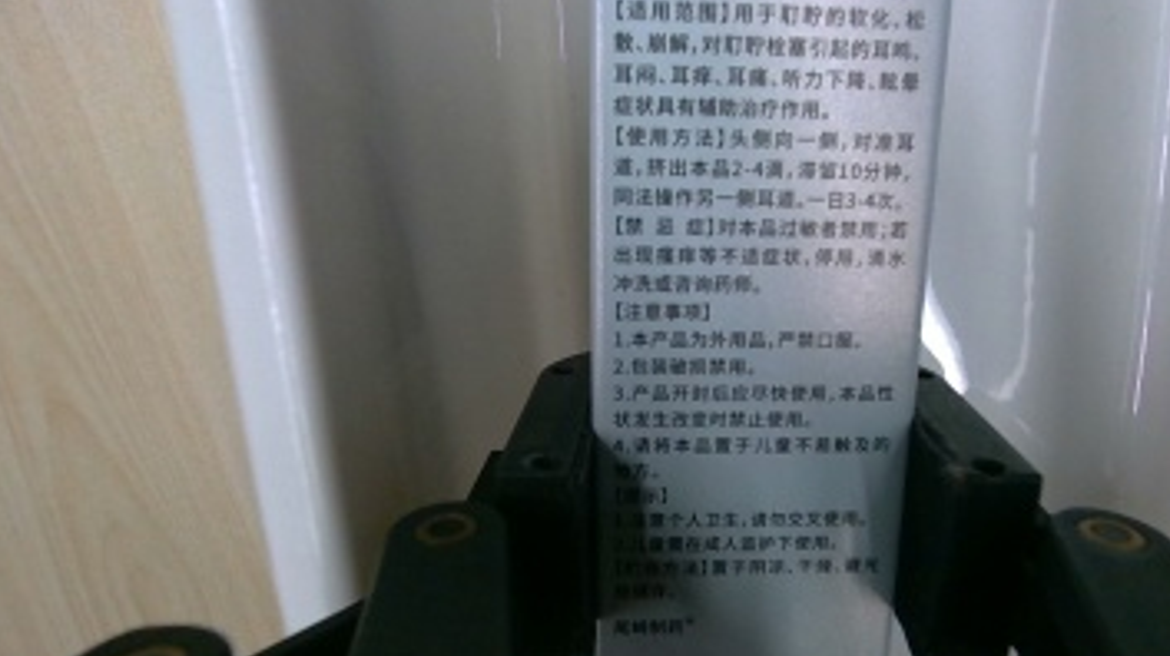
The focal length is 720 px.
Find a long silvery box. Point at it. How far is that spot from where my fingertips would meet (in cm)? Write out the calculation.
Where the fingertips would meet: pixel (718, 410), depth ≈ 11.2 cm
Long silvery box: pixel (773, 57), depth ≈ 7.4 cm
Forward = object depth - fingertip depth = 7.4 - 11.2 = -3.8 cm
Right of the fingertips ≈ 0.3 cm
Down from the fingertips ≈ -3.9 cm
Distance = √(forward² + right² + down²) = √((-3.8)² + 0.3² + (-3.9)²) = 5.5 cm
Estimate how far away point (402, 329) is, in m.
0.190
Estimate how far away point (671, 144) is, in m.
0.075
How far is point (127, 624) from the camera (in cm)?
20.8
